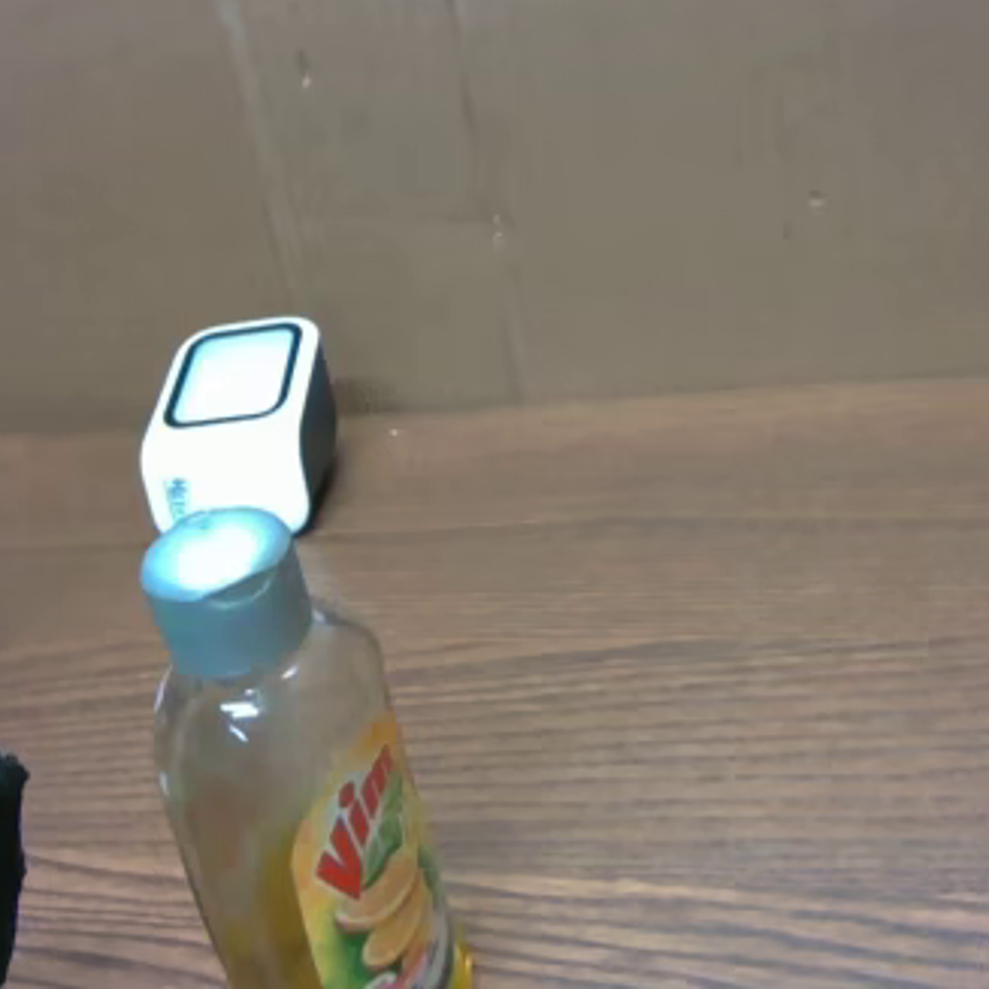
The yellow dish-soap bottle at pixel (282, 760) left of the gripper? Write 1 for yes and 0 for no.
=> 1
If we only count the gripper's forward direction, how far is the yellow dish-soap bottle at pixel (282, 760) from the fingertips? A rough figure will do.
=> 9cm
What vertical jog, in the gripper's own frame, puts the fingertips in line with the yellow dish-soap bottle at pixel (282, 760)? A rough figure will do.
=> down by 8cm
